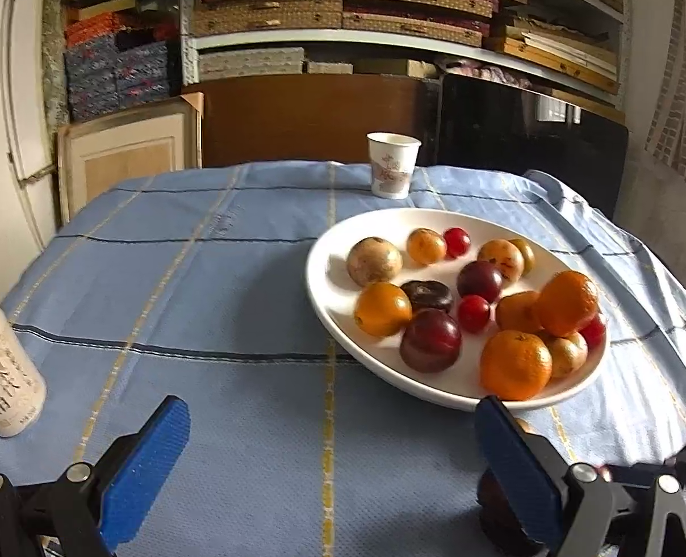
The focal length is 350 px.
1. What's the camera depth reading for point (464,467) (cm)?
17.2
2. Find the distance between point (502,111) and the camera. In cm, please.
111.3
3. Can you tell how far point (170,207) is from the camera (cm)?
44.6
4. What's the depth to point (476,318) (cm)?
24.6
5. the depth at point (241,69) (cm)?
110.8
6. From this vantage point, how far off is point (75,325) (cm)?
24.2
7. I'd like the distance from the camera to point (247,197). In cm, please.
47.5
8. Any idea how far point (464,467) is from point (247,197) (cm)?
42.8
